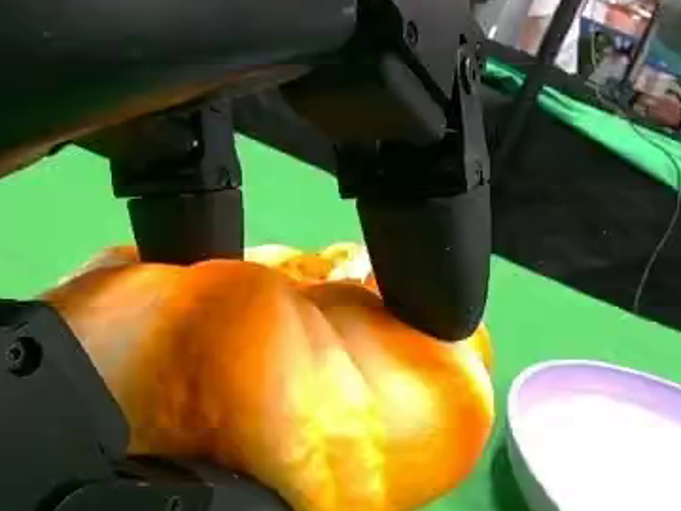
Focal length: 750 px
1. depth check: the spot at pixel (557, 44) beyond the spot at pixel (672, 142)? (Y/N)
N
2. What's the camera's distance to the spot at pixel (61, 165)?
The spot at pixel (61, 165) appears at a camera distance of 40.5 centimeters.
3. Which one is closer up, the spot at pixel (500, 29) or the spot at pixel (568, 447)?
Of the spot at pixel (500, 29) and the spot at pixel (568, 447), the lower depth value goes to the spot at pixel (568, 447).
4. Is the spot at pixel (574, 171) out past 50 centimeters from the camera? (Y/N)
Y
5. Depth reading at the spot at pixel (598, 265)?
Relative to the camera, the spot at pixel (598, 265) sits at a depth of 94.1 centimeters.
